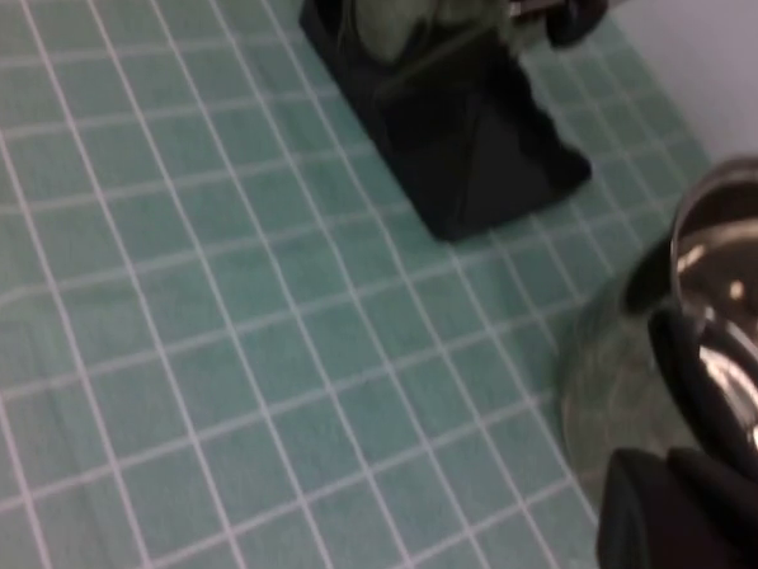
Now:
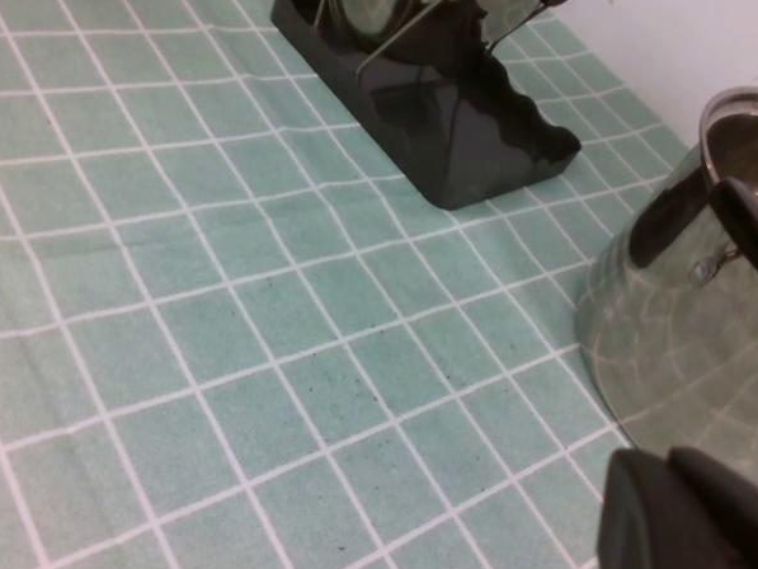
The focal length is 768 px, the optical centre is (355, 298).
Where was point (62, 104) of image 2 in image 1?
[93, 136]
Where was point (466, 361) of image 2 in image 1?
[443, 409]
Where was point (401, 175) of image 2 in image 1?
[408, 204]
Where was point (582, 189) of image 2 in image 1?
[589, 214]
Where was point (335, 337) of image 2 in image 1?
[324, 385]
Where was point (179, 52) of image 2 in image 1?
[206, 70]
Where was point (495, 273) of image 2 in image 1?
[486, 315]
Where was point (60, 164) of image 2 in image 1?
[89, 205]
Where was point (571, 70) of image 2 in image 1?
[606, 70]
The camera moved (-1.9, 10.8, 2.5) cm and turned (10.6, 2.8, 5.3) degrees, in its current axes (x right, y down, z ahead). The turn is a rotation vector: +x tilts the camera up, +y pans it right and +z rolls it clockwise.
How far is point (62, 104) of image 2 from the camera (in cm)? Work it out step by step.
Same point in image 1: (93, 136)
Lens distortion: small
Without the rotation = (93, 136) rotated by (-10.6, -2.8, -5.3) degrees = (48, 305)
Parallax in y = 305 − 104 = 201 px
Pixels from centre = 305 − 298 = 7 px
Depth = (focal length × move down − pixels from centre × move ahead) / parallax = (768 × 10.8 − 7 × 2.5) / 201 = (8294.4 − 17.5) / 201 = 8276.9 / 201 = 41.2 cm
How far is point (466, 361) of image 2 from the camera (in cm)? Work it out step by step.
Same point in image 1: (443, 409)
Lens distortion: small
Without the rotation = (443, 409) rotated by (-10.6, -2.8, -5.3) degrees = (425, 551)
Parallax in y = 551 − 361 = 190 px
Pixels from centre = 551 − 298 = 253 px
Depth = (focal length × move down − pixels from centre × move ahead) / parallax = (768 × 10.8 − 253 × 2.5) / 190 = (8294.4 − 632.5) / 190 = 7661.9 / 190 = 40.3 cm
